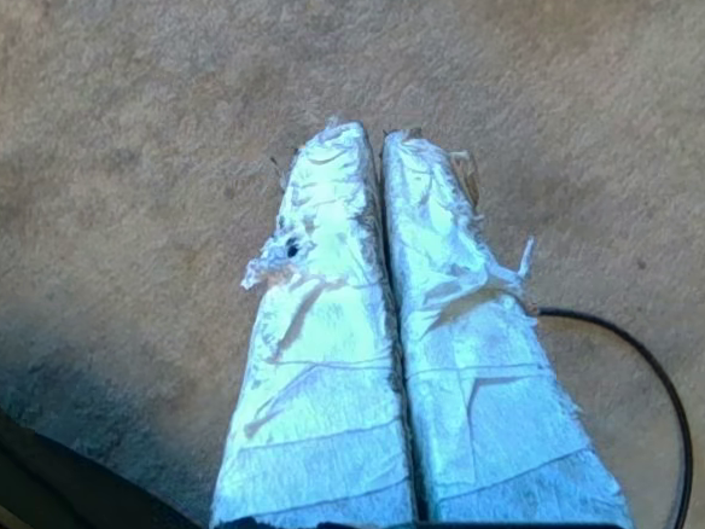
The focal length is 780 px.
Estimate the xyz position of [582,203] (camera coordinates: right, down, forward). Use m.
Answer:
(0.162, -0.044, 0.557)

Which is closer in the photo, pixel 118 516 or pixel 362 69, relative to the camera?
pixel 118 516

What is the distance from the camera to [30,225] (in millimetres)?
556

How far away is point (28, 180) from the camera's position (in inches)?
21.72

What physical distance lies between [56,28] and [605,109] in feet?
1.299

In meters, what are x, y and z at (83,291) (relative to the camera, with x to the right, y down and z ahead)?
(-0.197, 0.020, 0.562)

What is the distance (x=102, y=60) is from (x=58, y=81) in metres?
0.035

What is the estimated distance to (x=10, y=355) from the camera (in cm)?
56.9

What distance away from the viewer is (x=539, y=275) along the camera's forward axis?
565mm

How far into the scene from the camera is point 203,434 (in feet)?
1.891

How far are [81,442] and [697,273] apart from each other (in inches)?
18.19

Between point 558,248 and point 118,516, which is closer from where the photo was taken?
point 118,516

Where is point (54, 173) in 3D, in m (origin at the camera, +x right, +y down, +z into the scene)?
(-0.217, -0.066, 0.551)

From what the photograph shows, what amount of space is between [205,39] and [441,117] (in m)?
0.176

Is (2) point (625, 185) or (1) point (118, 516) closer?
(1) point (118, 516)

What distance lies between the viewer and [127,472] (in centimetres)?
57.9

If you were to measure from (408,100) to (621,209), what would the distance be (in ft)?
0.553

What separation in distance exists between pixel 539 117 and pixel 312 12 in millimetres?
176

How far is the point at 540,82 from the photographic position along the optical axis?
54.6 centimetres

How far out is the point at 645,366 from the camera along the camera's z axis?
57.4cm

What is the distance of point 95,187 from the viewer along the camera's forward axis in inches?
21.75
